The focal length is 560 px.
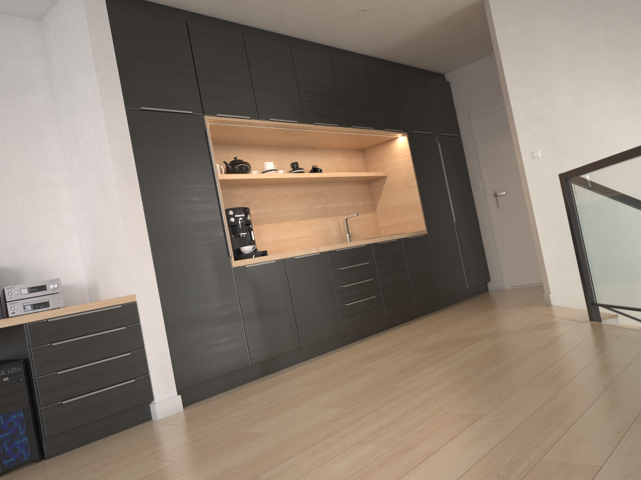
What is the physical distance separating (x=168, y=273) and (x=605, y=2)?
429 centimetres

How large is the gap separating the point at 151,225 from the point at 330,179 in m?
2.40

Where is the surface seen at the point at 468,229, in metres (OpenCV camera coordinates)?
(1.73, -0.13, 6.48)

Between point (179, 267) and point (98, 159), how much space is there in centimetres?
83

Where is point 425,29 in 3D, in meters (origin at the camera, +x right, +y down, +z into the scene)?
(0.99, -1.99, 5.25)

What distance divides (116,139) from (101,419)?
1.63m

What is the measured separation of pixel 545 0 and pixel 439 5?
0.91 metres

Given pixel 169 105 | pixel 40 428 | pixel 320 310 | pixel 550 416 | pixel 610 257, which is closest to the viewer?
pixel 550 416

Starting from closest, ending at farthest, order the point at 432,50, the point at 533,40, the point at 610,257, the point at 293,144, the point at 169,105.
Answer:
the point at 610,257 < the point at 169,105 < the point at 533,40 < the point at 293,144 < the point at 432,50

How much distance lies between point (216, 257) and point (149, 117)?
1013 mm

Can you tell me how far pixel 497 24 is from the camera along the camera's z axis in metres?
4.73

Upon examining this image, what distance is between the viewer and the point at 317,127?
4.80 m

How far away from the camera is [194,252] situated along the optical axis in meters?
3.65

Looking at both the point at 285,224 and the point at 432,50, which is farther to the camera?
the point at 432,50

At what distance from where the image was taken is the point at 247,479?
2.01m

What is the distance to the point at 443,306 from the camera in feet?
19.3

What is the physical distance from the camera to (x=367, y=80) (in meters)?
5.47

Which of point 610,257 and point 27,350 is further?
point 610,257

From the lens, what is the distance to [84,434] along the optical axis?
9.82 ft

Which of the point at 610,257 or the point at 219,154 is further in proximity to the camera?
the point at 219,154

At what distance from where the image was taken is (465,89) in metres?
6.66

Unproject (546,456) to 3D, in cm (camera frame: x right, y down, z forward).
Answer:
(70, 67, 172)

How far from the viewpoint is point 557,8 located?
477 centimetres
